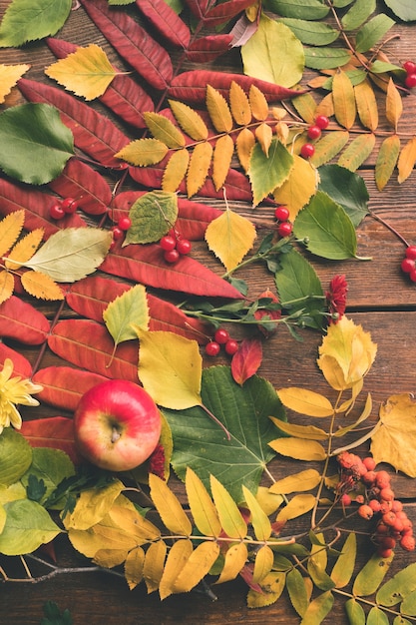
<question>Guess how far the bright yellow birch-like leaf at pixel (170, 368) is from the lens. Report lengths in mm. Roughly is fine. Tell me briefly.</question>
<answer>Looks like 765 millimeters.</answer>
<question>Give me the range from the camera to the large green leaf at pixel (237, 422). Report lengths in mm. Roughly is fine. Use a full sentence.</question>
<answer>The large green leaf at pixel (237, 422) sits about 779 millimeters away.</answer>
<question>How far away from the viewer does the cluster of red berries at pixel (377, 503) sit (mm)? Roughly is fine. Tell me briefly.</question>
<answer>Close to 754 millimeters.</answer>
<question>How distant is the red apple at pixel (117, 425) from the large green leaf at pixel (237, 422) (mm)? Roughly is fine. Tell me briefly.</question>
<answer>Roughly 105 millimeters in a straight line.</answer>
